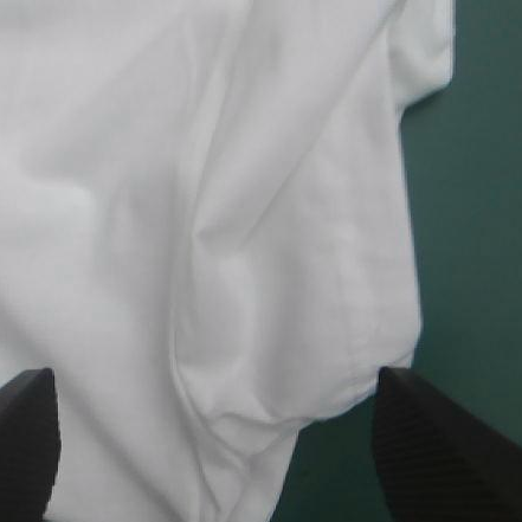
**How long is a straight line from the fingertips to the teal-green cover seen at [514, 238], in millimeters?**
134 mm

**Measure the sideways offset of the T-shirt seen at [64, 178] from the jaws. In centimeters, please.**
Left by 5.6 cm

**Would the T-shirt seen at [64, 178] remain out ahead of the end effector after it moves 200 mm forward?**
No

